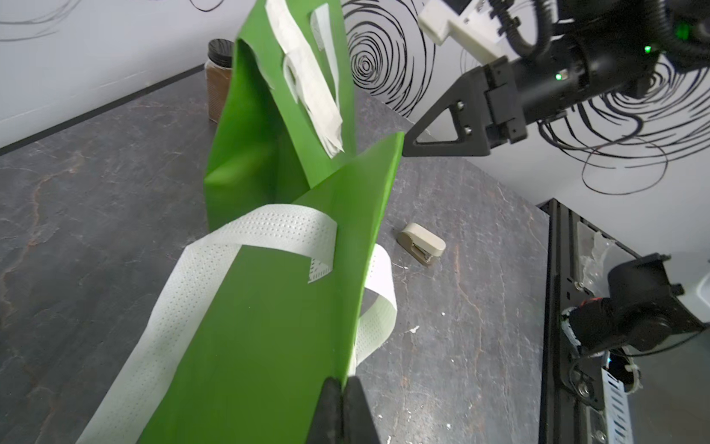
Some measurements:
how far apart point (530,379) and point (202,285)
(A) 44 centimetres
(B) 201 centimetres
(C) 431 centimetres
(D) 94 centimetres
A
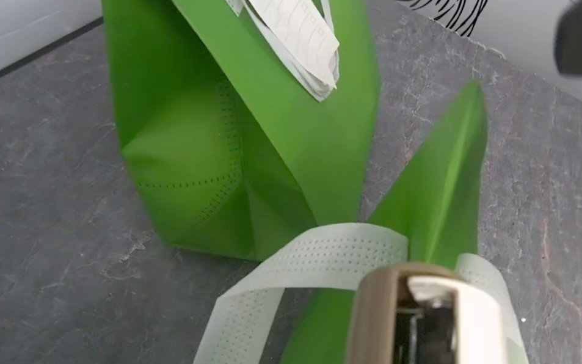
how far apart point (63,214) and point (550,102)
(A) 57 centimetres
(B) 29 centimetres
A
